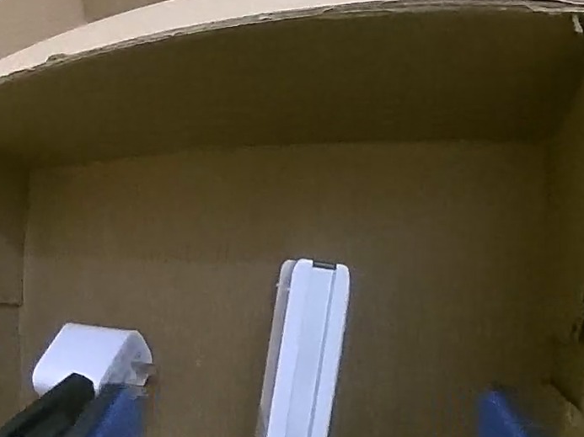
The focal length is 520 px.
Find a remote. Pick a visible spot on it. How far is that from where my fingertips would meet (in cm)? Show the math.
Where the fingertips would meet: pixel (317, 399), depth ≈ 12.9 cm
Remote: pixel (300, 421), depth ≈ 17.0 cm
Ahead = object depth - fingertip depth = 17.0 - 12.9 = 4.1 cm
Right of the fingertips ≈ -0.5 cm
Down from the fingertips ≈ 2.0 cm
Total distance = sqrt(ahead^2 + right^2 + down^2) = sqrt(4.1^2 + (-0.5)^2 + 2.0^2) = 4.6 cm
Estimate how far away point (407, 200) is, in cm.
20.9
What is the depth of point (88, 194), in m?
0.26
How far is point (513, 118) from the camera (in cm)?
17.3
